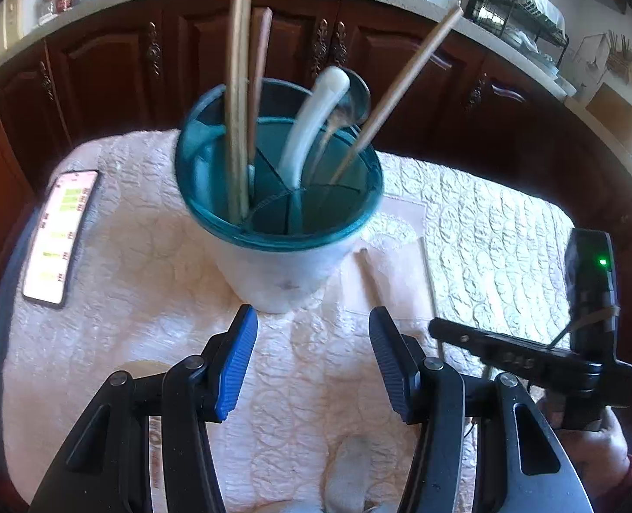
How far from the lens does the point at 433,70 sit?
51.1 centimetres

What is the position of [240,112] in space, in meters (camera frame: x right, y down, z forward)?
(-0.048, -0.092, 0.150)

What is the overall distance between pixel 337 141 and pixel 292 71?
505 mm

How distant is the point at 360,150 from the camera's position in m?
0.160

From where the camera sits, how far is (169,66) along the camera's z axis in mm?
450

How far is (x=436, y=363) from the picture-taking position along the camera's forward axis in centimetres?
7.9

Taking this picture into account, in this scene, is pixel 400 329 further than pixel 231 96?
Yes

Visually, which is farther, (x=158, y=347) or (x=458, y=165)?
(x=458, y=165)

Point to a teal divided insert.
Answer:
(272,209)

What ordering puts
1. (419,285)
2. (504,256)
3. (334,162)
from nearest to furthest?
1. (334,162)
2. (419,285)
3. (504,256)

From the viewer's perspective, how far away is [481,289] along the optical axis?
0.265 metres

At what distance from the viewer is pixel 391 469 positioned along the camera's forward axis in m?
0.153

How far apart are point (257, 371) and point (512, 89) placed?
920 millimetres

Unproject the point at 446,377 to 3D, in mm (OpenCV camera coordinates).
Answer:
(41, 38, 71)

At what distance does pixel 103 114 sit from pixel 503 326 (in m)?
0.986

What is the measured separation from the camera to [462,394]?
0.062m

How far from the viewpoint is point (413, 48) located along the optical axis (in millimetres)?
465

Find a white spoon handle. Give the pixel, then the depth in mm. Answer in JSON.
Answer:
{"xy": [315, 113], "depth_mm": 124}

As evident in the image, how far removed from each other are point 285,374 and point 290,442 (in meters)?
0.054
